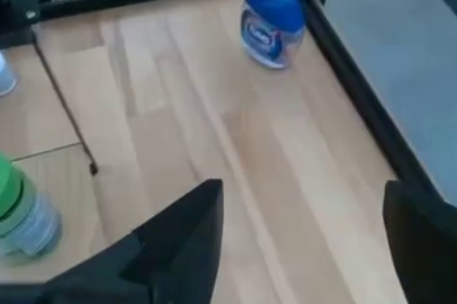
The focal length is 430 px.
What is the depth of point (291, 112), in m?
0.470
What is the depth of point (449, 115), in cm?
154.7
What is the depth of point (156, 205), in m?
0.399
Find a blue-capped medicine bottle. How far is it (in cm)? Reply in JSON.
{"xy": [273, 15], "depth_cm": 43.4}
